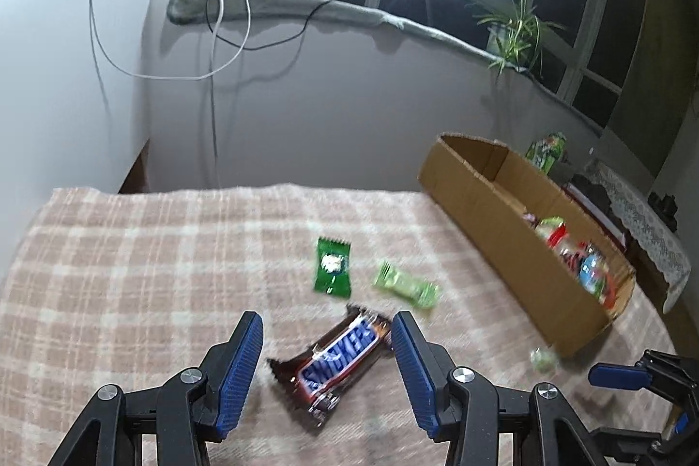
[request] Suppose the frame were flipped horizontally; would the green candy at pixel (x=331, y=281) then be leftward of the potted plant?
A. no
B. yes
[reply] A. no
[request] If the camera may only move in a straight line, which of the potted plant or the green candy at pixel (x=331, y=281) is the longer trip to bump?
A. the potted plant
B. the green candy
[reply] A. the potted plant
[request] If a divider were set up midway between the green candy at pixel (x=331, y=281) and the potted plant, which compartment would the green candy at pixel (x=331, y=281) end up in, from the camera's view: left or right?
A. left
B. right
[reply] A. left
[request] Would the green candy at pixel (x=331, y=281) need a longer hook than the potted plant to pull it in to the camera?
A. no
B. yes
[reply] A. no
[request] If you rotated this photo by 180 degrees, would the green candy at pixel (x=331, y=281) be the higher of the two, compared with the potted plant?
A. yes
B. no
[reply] A. yes
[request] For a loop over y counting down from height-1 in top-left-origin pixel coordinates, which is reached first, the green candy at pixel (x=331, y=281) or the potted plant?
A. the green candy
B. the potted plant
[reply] A. the green candy
